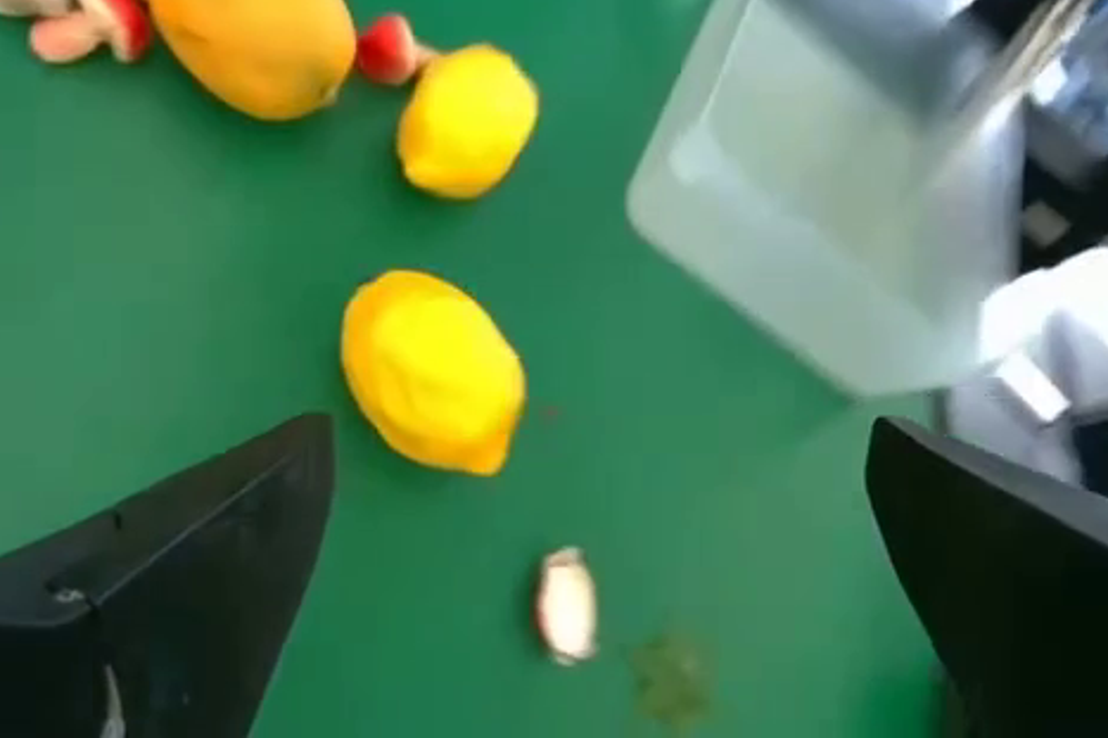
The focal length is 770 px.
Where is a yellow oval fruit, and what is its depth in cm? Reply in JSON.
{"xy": [473, 107], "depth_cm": 27.8}
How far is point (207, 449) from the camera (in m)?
0.233
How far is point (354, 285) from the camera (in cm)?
27.4
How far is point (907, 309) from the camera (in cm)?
32.6
